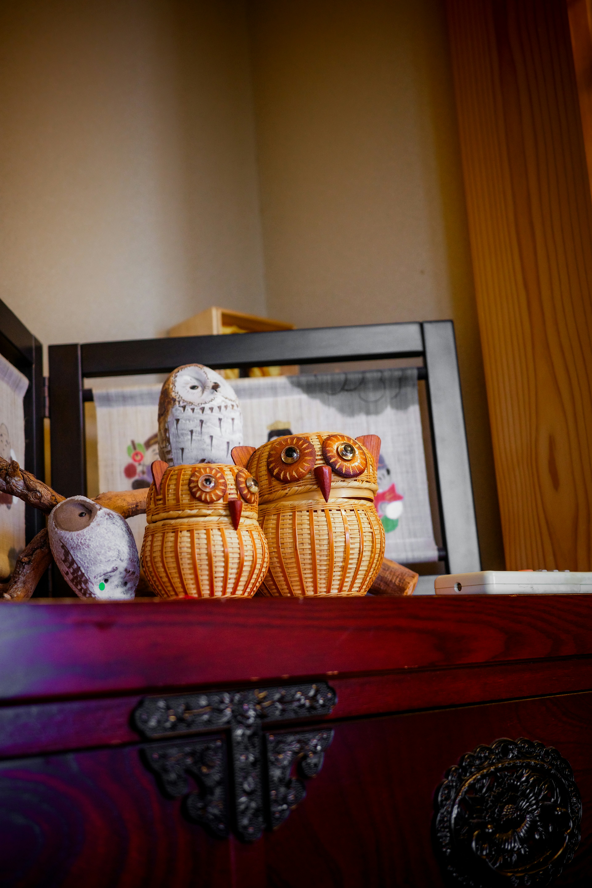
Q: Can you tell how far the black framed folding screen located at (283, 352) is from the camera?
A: 3.9 feet
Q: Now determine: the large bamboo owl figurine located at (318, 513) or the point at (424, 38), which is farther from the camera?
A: the point at (424, 38)
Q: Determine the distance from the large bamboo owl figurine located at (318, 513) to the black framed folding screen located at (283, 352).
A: 1.3 feet
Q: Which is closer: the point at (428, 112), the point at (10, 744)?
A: the point at (10, 744)
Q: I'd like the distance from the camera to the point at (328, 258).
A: 5.4 feet
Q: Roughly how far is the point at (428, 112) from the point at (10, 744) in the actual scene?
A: 3.8 feet
